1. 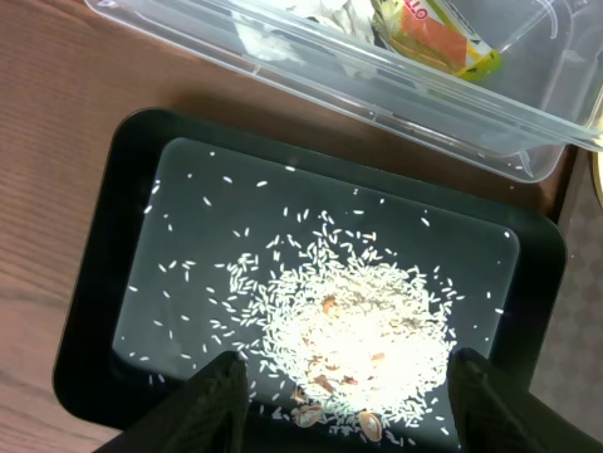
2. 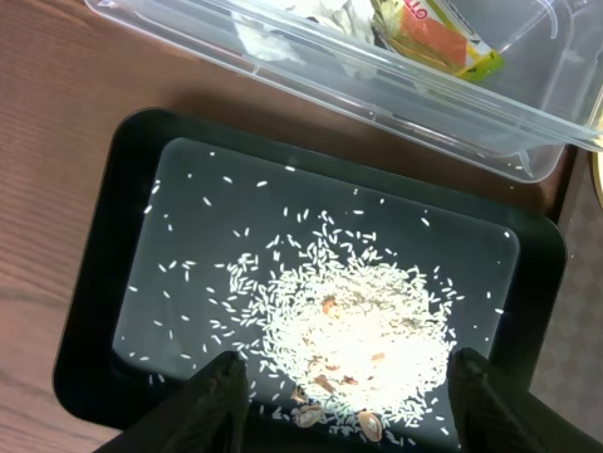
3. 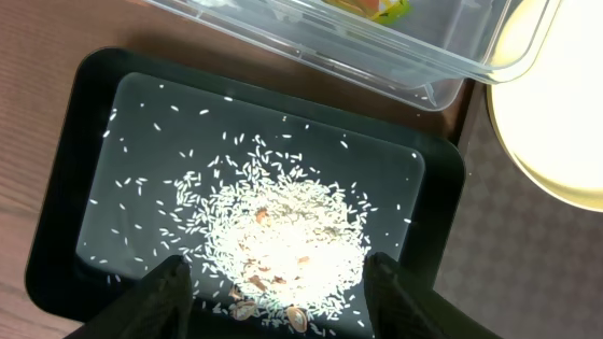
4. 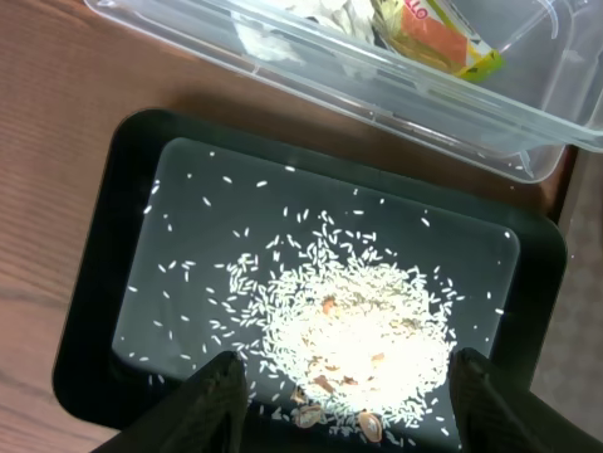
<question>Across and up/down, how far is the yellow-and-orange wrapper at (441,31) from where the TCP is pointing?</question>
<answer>6.1 cm right, 7.0 cm up</answer>
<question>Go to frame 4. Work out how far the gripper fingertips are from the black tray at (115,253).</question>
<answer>22.1 cm</answer>
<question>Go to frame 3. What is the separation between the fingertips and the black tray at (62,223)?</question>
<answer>22.5 cm</answer>
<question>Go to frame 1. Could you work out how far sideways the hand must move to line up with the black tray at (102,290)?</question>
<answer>15.3 cm left</answer>
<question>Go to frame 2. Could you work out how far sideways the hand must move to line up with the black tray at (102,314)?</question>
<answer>15.5 cm left</answer>
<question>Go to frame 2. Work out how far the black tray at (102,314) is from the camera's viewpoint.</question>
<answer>26.1 cm</answer>
